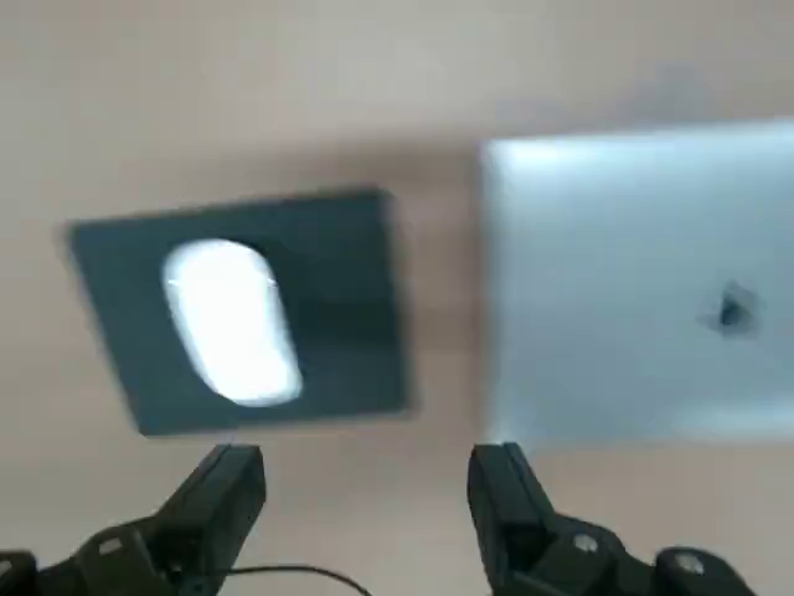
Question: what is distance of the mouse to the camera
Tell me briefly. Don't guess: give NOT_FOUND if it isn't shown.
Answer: That's 29.9 cm.

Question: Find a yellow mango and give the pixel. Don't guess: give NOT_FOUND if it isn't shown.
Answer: NOT_FOUND

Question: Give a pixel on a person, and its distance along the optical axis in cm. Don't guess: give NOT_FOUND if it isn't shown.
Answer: NOT_FOUND

